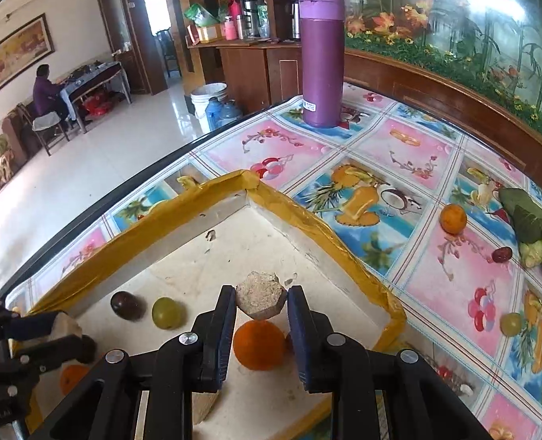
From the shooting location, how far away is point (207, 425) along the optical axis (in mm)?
120

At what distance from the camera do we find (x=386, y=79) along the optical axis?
0.918 metres

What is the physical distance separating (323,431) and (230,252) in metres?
0.166

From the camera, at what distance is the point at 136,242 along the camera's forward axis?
7.37 inches

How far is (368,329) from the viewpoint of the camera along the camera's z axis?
0.160 meters

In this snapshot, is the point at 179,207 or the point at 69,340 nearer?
the point at 69,340

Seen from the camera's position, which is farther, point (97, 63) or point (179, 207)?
point (97, 63)

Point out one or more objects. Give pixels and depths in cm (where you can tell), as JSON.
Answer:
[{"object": "purple flask", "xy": [322, 58], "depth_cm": 28.3}, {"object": "green grape", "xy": [511, 323]}, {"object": "smaller beige chunk", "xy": [260, 296], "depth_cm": 11.1}]

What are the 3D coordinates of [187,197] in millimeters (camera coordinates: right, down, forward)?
(-71, -20, 199)

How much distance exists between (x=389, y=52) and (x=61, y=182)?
2.848 metres

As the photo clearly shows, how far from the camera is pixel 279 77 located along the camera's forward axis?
4.058 ft

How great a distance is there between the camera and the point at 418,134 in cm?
33.0

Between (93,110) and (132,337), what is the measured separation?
4099 mm

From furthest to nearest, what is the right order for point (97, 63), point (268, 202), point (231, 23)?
point (97, 63), point (231, 23), point (268, 202)

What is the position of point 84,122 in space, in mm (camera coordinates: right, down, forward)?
(-2742, -1497, 2646)

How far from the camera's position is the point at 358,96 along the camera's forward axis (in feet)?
1.373

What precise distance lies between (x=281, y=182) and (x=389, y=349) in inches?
8.07

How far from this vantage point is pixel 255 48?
112.1 cm
